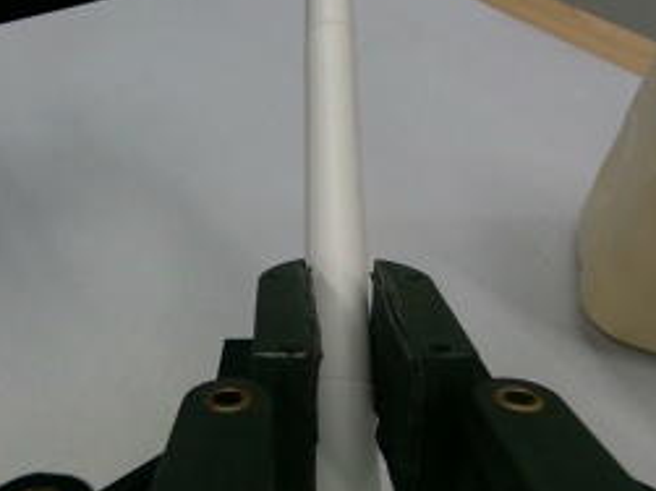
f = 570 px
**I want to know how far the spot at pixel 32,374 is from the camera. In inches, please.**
8.0 inches.

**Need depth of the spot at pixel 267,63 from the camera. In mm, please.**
374 millimetres.

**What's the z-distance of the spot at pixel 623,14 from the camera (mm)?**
1394 millimetres.

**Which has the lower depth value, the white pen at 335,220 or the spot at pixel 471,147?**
The white pen at 335,220.

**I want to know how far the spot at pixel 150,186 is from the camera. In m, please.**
0.282 metres.

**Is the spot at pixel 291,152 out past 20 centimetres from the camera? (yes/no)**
Yes.

